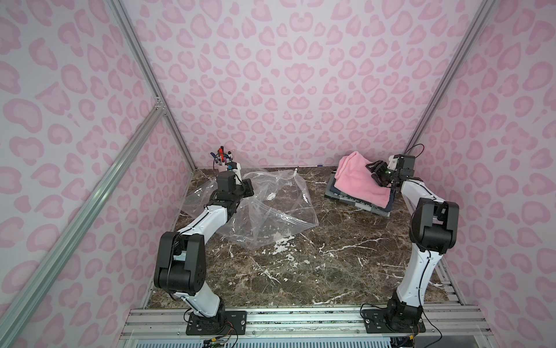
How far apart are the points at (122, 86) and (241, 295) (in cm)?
85.7
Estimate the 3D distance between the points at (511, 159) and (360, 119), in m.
0.56
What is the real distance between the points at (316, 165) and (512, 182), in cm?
78.6
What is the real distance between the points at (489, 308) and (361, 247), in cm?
44.4
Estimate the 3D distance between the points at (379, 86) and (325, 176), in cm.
49.3
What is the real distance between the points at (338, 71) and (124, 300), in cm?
117.4
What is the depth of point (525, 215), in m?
0.64
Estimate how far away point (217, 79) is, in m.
0.91
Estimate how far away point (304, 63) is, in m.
0.87
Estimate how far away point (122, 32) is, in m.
0.74
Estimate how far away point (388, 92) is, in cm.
95.1
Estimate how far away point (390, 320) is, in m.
0.69
